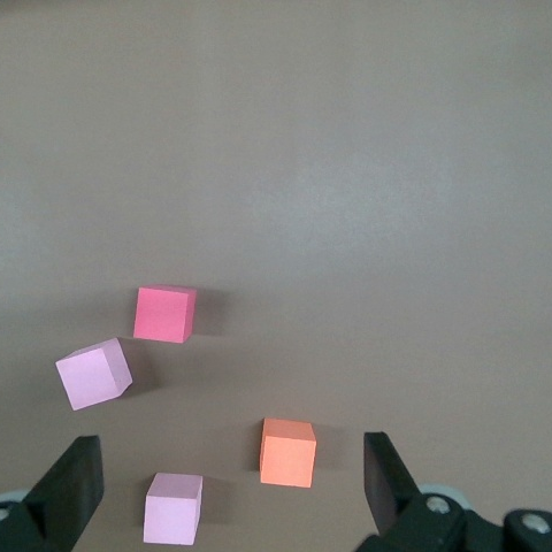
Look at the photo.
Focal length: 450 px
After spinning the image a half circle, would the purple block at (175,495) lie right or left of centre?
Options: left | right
right
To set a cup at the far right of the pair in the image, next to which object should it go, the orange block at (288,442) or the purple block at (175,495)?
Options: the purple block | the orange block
the orange block
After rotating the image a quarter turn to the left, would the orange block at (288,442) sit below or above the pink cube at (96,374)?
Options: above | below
above
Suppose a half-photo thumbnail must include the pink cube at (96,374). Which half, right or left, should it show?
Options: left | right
left
